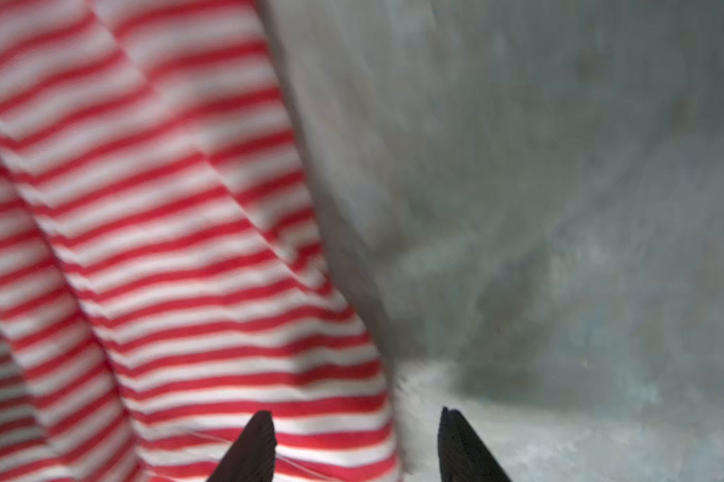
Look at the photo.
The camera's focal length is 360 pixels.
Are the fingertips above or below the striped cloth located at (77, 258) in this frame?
In the frame, the fingertips are below the striped cloth located at (77, 258).
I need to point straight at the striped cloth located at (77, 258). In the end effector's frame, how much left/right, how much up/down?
The gripper should go 8.6 centimetres left and 2.8 centimetres up.
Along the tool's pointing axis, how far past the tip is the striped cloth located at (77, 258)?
I'd say 3.6 centimetres.
